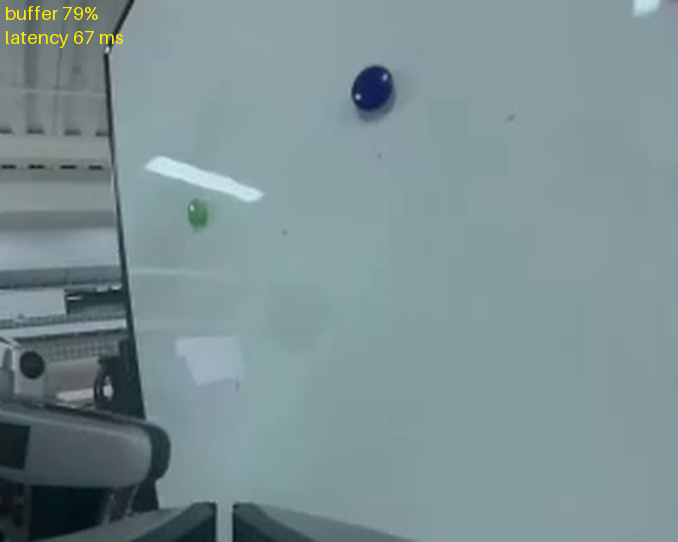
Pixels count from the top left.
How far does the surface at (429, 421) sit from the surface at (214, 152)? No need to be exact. Roughly 31 cm.
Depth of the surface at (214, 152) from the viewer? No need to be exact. Roughly 36 cm.
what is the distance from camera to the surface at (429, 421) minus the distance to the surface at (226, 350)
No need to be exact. Roughly -13 cm.
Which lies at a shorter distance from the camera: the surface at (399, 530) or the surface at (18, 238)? The surface at (399, 530).
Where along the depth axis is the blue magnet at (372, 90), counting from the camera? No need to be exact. Roughly 24 cm.
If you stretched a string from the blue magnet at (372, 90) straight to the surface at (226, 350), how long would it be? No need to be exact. Roughly 25 cm.
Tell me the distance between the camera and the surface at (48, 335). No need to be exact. Roughly 184 cm.
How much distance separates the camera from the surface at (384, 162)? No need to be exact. Roughly 25 cm.
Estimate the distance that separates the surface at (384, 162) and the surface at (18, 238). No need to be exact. Roughly 445 cm.
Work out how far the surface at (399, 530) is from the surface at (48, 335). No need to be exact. Roughly 247 cm.
